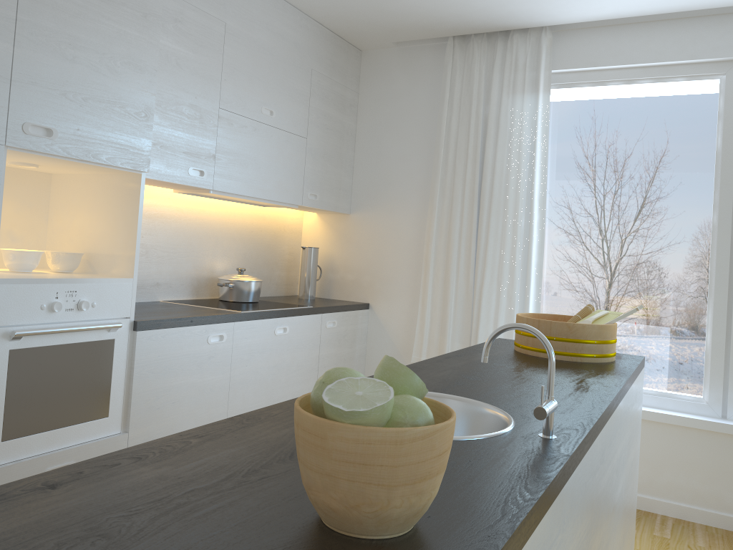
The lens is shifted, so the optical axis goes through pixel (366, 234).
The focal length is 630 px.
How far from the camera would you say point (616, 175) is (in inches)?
146

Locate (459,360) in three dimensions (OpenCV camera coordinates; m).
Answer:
(0.31, 0.42, 2.12)

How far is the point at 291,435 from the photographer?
1138 millimetres

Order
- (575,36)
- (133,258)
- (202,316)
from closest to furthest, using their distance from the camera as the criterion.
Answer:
(133,258), (202,316), (575,36)

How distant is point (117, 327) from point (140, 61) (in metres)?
1.04

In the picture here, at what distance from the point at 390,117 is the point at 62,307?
103 inches

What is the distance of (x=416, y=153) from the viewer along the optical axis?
4.21 m

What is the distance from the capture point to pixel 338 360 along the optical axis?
398cm

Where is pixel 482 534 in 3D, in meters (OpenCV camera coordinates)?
(0.14, 0.37, 0.78)

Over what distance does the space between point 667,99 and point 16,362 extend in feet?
11.3

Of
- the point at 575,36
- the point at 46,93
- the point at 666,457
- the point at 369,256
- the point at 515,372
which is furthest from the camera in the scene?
the point at 369,256

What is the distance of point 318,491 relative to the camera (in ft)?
2.44

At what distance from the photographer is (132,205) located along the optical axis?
8.43 ft

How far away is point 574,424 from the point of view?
1361 millimetres

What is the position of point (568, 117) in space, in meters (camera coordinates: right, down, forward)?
(1.22, -0.71, 3.85)

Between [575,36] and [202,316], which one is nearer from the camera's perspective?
[202,316]

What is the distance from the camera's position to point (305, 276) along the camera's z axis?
4295mm

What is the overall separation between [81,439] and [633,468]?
6.71ft

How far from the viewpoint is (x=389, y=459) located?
0.71 m

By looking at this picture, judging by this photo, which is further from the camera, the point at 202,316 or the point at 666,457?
the point at 666,457

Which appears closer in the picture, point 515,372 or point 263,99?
point 515,372

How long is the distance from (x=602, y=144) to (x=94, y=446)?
3.08 m

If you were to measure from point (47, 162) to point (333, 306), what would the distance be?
1933 mm
